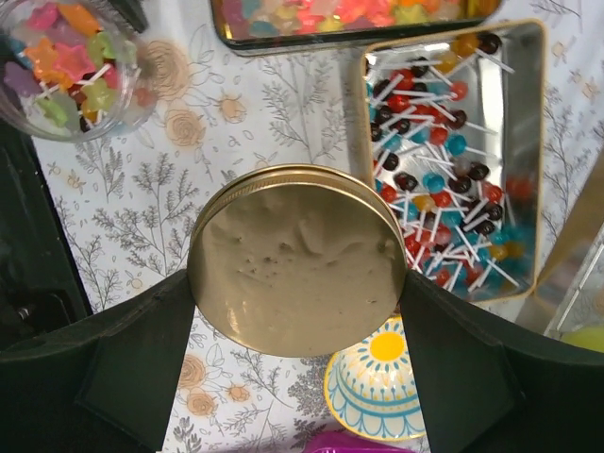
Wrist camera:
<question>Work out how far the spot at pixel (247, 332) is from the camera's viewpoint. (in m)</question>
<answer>Around 0.148 m.</answer>
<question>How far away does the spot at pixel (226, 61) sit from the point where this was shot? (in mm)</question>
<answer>Around 265 mm.</answer>
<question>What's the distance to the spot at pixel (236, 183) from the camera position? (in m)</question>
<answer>Around 0.127 m.</answer>
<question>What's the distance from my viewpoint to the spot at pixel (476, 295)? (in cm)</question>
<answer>Around 29.3 cm.</answer>
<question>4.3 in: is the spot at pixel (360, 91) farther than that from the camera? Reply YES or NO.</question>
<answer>YES.</answer>
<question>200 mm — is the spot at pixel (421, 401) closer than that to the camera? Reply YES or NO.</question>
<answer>YES.</answer>
